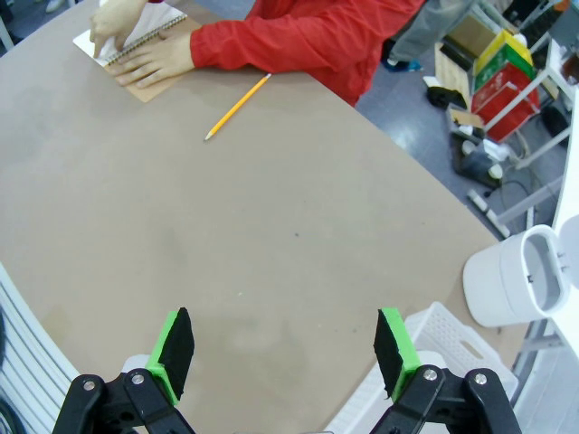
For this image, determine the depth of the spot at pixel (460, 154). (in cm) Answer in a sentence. Along the camera's viewing axis, the spot at pixel (460, 154) is 179.2 cm out.
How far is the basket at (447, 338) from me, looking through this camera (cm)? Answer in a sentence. The z-distance from the camera to the basket at (447, 338) is 40.5 cm.
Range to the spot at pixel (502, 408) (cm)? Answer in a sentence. Along the camera's viewing axis, the spot at pixel (502, 408) is 6.8 cm out.
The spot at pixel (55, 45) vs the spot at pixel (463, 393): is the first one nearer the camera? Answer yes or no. No
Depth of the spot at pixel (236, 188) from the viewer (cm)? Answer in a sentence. From the lens, the spot at pixel (236, 188) is about 46.0 cm away.
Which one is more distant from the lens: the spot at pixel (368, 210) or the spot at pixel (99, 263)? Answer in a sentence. When the spot at pixel (368, 210) and the spot at pixel (99, 263) are compared by camera distance, the farther is the spot at pixel (368, 210).
